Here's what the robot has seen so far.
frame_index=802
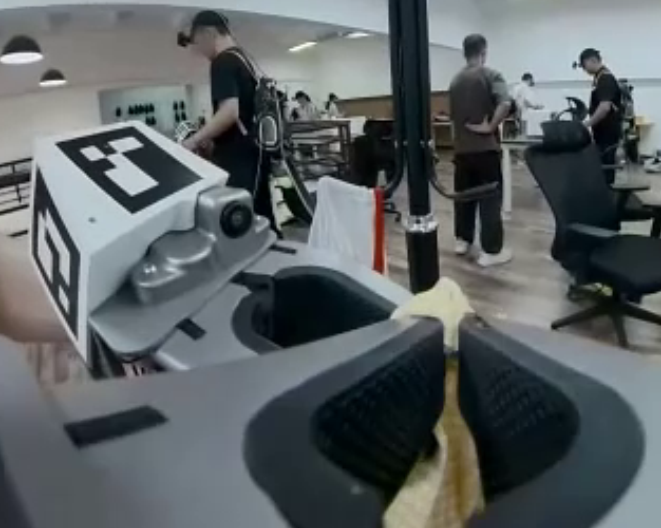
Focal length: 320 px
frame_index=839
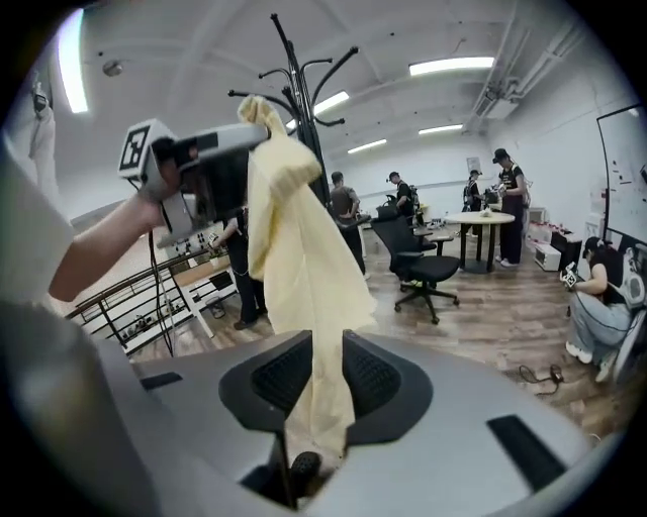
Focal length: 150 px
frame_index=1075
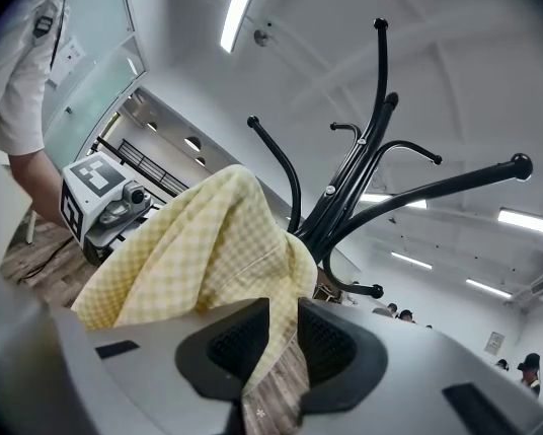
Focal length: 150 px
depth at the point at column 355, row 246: 177 inches
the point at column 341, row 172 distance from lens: 7 inches
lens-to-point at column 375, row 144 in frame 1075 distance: 7 inches
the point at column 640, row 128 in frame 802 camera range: 123 inches
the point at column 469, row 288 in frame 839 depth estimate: 54 inches
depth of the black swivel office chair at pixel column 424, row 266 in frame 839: 49 inches
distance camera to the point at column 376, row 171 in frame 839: 194 inches
